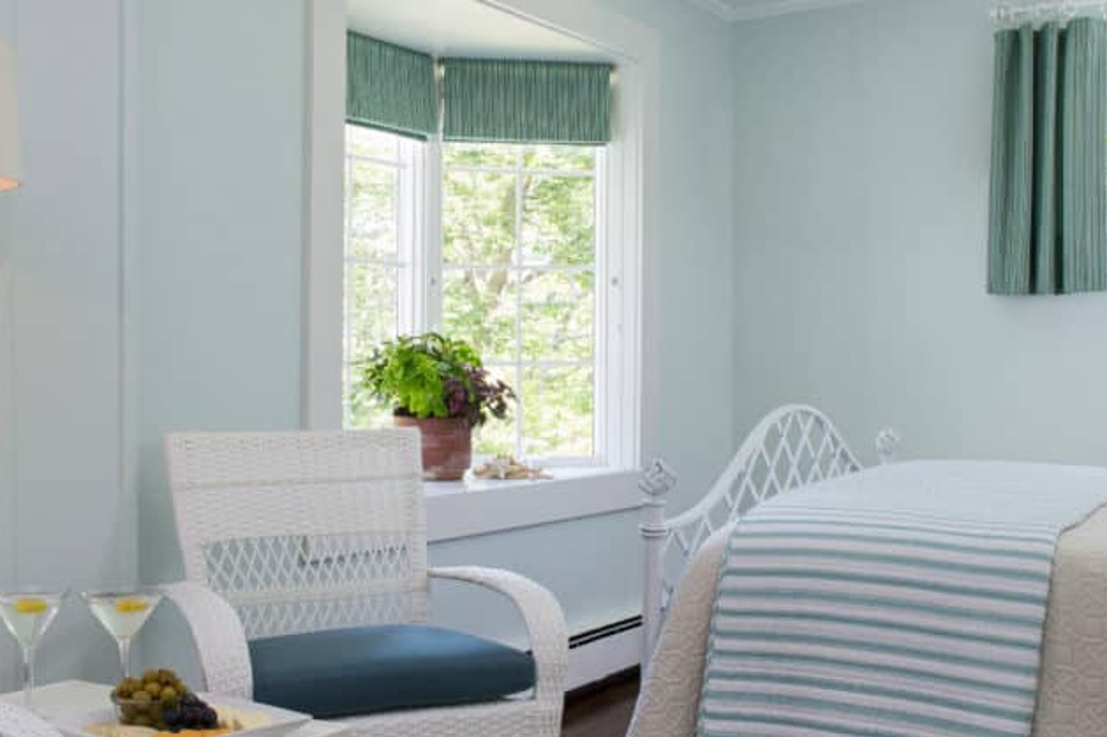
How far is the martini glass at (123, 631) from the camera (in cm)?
198.6
